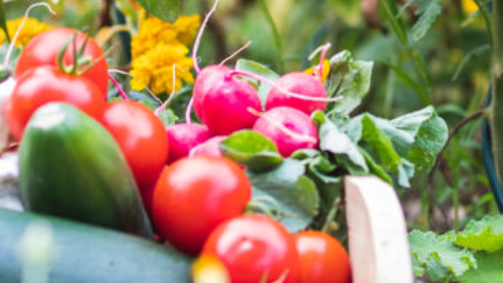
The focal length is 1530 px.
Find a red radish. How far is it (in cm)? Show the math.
Location: (228, 104)
Endpoints: (197, 111), (259, 97)
Apparent size = sqrt((259 - 197)**2 + (111 - 97)**2) = 64 px
Actual size ~ 3.8 cm
Depth = focal length * actual size / apparent size = 1530 * 3.8 / 64 = 90.8 cm
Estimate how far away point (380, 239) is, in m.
0.79
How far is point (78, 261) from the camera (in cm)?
79.6
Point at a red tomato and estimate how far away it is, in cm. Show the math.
Location: (48, 93)
Endpoints: (6, 101), (103, 92)
Apparent size = sqrt((103 - 6)**2 + (101 - 92)**2) = 97 px
Actual size ~ 5.4 cm
Depth = focal length * actual size / apparent size = 1530 * 5.4 / 97 = 85.2 cm
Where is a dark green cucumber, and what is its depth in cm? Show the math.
Location: (78, 171)
Endpoints: (28, 122), (151, 235)
Apparent size = sqrt((151 - 28)**2 + (235 - 122)**2) = 167 px
Actual size ~ 8.9 cm
Depth = focal length * actual size / apparent size = 1530 * 8.9 / 167 = 81.5 cm
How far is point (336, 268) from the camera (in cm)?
84.0
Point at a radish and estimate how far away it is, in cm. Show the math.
Location: (287, 129)
Endpoints: (257, 118), (316, 140)
Apparent size = sqrt((316 - 257)**2 + (140 - 118)**2) = 63 px
Actual size ~ 3.7 cm
Depth = focal length * actual size / apparent size = 1530 * 3.7 / 63 = 89.9 cm
